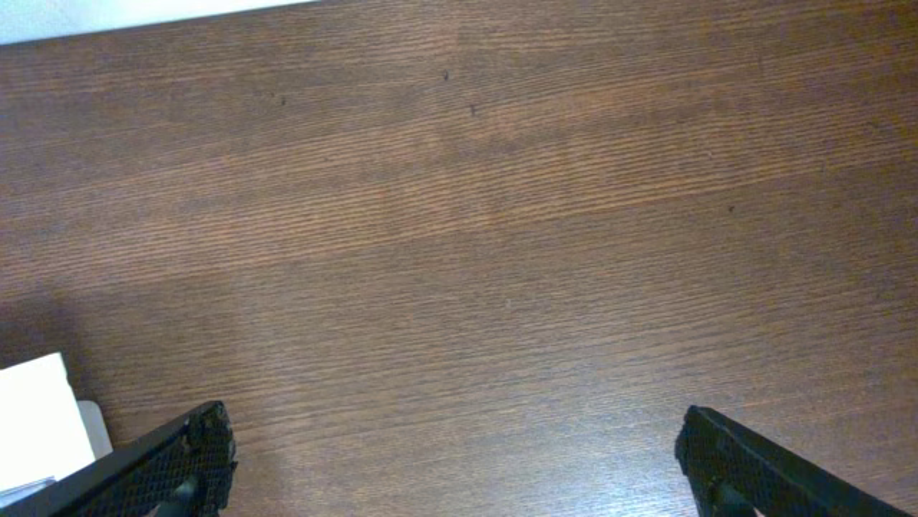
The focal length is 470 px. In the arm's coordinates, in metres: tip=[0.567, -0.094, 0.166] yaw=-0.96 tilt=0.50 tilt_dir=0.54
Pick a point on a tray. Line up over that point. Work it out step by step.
Tray: pixel (36, 418)
Where the gripper would land: (444, 340)
Error right in the image ≈ -0.214 m
Error up in the image ≈ -0.039 m
Image right, in the arm's axes = (cos(yaw), sin(yaw)) = (cos(-0.96), sin(-0.96)) = (0.574, -0.819)
Image up, in the arm's axes = (-sin(yaw), cos(yaw)) = (0.819, 0.574)
Move = error right × image right + error up × image up = -0.214 × (0.574, -0.819) + (-0.039) × (0.819, 0.574) = (-0.155, 0.153) m
New position = tip + move = (0.567, -0.094) + (-0.155, 0.153) = (0.412, 0.059) m
Distance to move = √((-0.155)² + 0.153²) = 0.218 m
Already lined up (within 0.02 m)? 0.218 ≥ 0.02, so no
